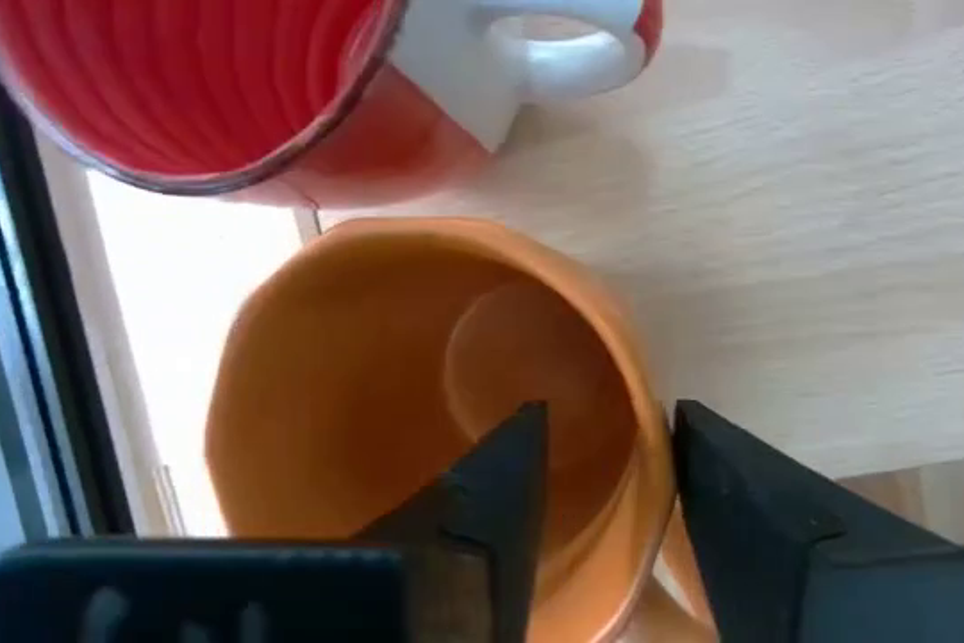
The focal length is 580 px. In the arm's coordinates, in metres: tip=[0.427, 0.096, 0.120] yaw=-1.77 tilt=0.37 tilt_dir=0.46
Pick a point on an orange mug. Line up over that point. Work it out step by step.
Orange mug: at (429, 322)
Going straight down, the gripper lands at: (655, 371)
Gap right in the picture: about -0.060 m
Gap up in the picture: about 0.018 m
Picture right, in the arm's axes = (cos(yaw), sin(yaw)) = (cos(-1.77), sin(-1.77)) = (-0.198, -0.980)
Picture up, in the arm's axes = (-sin(yaw), cos(yaw)) = (0.980, -0.198)
Move = gap right * picture right + gap up * picture up = -0.060 * (-0.198, -0.980) + 0.018 * (0.980, -0.198) = (0.030, 0.055) m
Target = tip + move = (0.427, 0.096) + (0.030, 0.055) = (0.457, 0.151) m
Distance to move = sqrt(0.030^2 + 0.055^2) = 0.063 m
Lined up before the move (within 0.02 m)? 0.063 >= 0.02, so no
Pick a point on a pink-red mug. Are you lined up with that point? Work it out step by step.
Pink-red mug: at (370, 109)
Going straight down, the gripper lands at: (655, 371)
Gap right in the picture: about -0.037 m
Gap up in the picture: about 0.055 m
Picture right, in the arm's axes = (cos(yaw), sin(yaw)) = (cos(-1.77), sin(-1.77)) = (-0.198, -0.980)
Picture up, in the arm's axes = (-sin(yaw), cos(yaw)) = (0.980, -0.198)
Move = gap right * picture right + gap up * picture up = -0.037 * (-0.198, -0.980) + 0.055 * (0.980, -0.198) = (0.061, 0.025) m
Target = tip + move = (0.427, 0.096) + (0.061, 0.025) = (0.488, 0.121) m
Distance to move = sqrt(0.061^2 + 0.025^2) = 0.066 m
Lined up (within 0.02 m)? 0.066 >= 0.02, so no
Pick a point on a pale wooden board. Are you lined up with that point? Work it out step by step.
Pale wooden board: at (841, 197)
Going straight down, the gripper lands at: (655, 371)
Gap right in the picture: about 0.054 m
Gap up in the picture: about 0.054 m
Picture right, in the arm's axes = (cos(yaw), sin(yaw)) = (cos(-1.77), sin(-1.77)) = (-0.198, -0.980)
Picture up, in the arm's axes = (-sin(yaw), cos(yaw)) = (0.980, -0.198)
Move = gap right * picture right + gap up * picture up = 0.054 * (-0.198, -0.980) + 0.054 * (0.980, -0.198) = (0.042, -0.064) m
Target = tip + move = (0.427, 0.096) + (0.042, -0.064) = (0.469, 0.032) m
Distance to move = sqrt(0.042^2 + (-0.064)^2) = 0.077 m
Lined up (within 0.02 m)? 0.077 >= 0.02, so no
